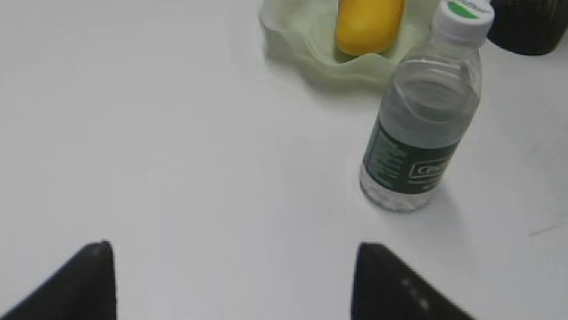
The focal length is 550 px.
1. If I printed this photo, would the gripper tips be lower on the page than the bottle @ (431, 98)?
Yes.
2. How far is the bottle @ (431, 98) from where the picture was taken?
Measured from the camera, the bottle @ (431, 98) is 349 mm away.
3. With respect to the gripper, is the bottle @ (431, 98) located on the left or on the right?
With respect to the fingers, the bottle @ (431, 98) is located on the right.
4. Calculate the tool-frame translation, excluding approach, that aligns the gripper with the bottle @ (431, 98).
Aligning the claw with the bottle @ (431, 98) in the gripper's own frame takes 129 mm to the right and 32 mm down.
